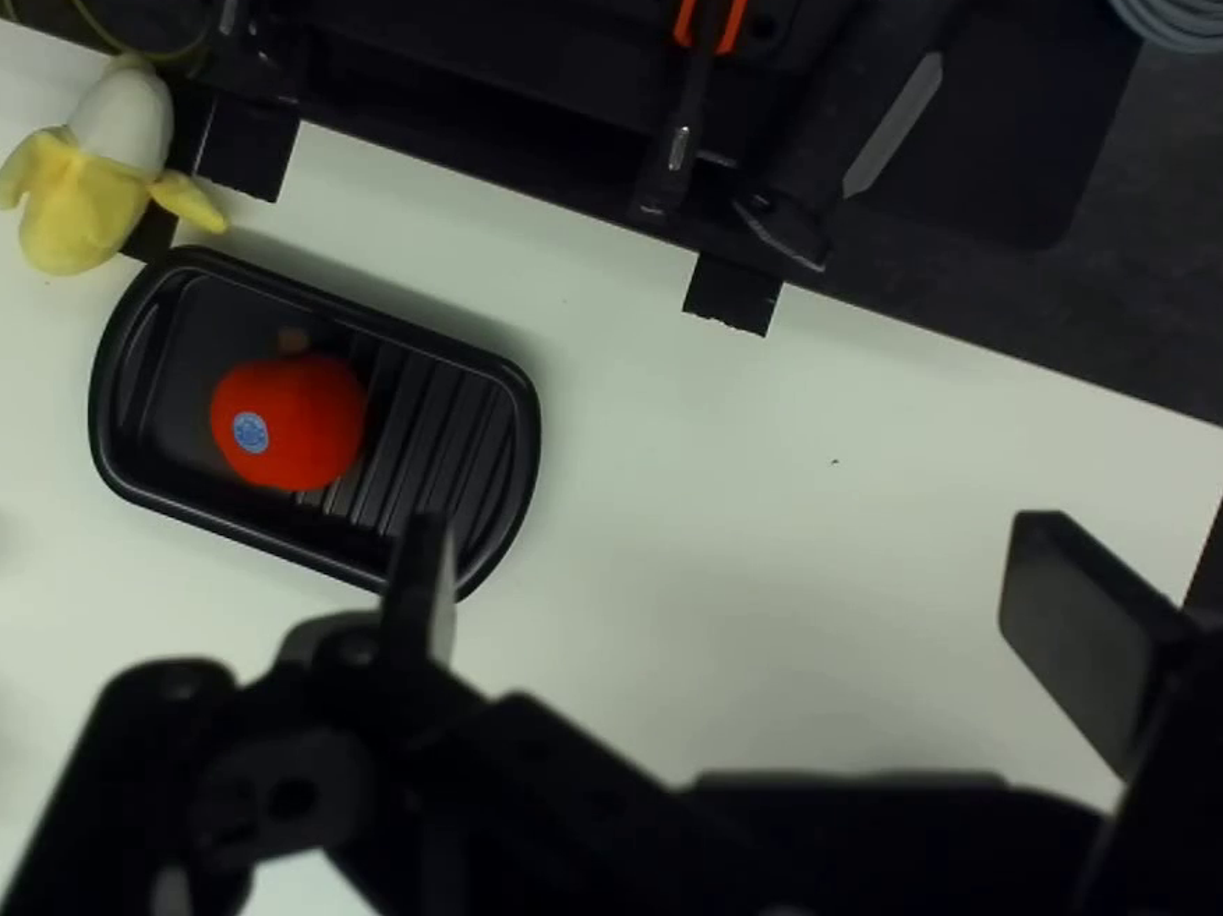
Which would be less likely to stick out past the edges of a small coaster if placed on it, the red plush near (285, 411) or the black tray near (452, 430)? the red plush
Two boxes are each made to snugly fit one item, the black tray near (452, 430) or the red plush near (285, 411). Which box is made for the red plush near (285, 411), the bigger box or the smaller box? the smaller box
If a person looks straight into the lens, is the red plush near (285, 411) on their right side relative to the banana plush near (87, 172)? no
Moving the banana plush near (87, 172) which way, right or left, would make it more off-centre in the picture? left
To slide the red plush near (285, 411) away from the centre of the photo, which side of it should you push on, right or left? right
